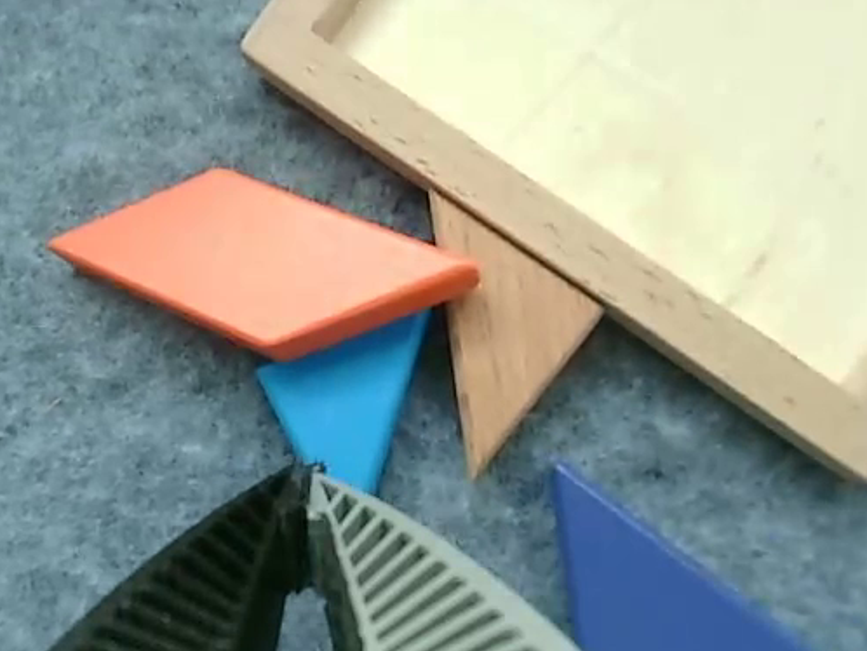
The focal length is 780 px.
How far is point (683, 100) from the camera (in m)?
0.125
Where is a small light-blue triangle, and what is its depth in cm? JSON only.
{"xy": [349, 399], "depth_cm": 12.5}
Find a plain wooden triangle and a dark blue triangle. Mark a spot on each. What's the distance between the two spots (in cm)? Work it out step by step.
Plain wooden triangle: pixel (509, 328), depth ~ 12.0 cm
Dark blue triangle: pixel (683, 624), depth ~ 11.4 cm
Offset in the image plane ~ 4.9 cm
Depth offset = 12.0 - 11.4 = 0.6 cm
Total distance = sqrt(offset in the image plane**2 + depth offset**2) = sqrt(4.9**2 + 0.6**2) = 4.9 cm
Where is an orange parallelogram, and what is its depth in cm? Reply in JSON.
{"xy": [256, 260], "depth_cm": 12.2}
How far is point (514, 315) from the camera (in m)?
0.120
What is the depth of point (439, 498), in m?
0.130
